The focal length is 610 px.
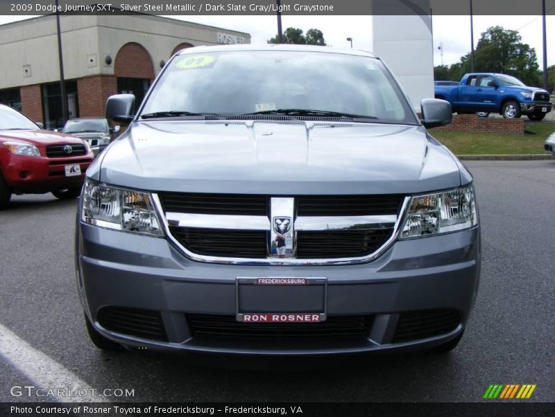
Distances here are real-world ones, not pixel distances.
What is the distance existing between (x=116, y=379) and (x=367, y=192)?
1426mm

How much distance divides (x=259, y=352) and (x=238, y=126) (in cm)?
129

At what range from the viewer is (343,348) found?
2227mm

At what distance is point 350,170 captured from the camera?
237 cm

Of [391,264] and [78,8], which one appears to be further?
[78,8]

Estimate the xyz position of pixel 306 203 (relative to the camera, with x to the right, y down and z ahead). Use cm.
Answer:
(11, -2, 227)

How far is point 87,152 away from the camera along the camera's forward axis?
9164 millimetres

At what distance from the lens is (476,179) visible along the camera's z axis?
11.0 m

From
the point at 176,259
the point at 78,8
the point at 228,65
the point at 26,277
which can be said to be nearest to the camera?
the point at 176,259

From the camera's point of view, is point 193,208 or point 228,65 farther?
point 228,65

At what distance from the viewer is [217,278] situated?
2168 millimetres

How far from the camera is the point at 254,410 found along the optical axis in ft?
8.05

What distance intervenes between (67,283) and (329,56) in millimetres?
2465

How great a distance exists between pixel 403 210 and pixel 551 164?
13.7 metres

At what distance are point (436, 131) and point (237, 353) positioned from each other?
20.5 meters

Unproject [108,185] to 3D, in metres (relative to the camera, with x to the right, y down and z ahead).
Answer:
(-0.68, -0.09, 2.44)

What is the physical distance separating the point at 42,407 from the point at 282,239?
123cm

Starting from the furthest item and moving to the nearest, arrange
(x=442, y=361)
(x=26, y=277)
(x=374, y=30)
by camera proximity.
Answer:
(x=374, y=30), (x=26, y=277), (x=442, y=361)

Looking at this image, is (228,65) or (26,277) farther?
(26,277)

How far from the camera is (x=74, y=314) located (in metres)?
3.69

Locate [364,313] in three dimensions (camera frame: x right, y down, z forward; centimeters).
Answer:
(32, 38, 220)

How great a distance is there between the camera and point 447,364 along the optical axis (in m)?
2.94

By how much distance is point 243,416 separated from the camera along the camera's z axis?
2.42 m
